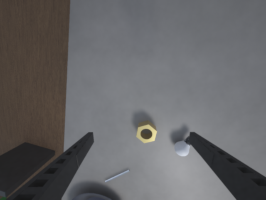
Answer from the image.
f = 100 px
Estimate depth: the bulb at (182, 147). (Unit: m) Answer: Approx. 0.192 m
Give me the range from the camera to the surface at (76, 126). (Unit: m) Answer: Approx. 0.237 m
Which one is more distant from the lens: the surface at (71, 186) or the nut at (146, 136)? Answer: The surface at (71, 186)
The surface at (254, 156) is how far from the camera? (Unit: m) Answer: Approx. 0.203 m
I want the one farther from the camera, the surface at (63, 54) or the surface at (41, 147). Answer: The surface at (41, 147)
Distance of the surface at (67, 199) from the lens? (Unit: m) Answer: Approx. 0.303 m
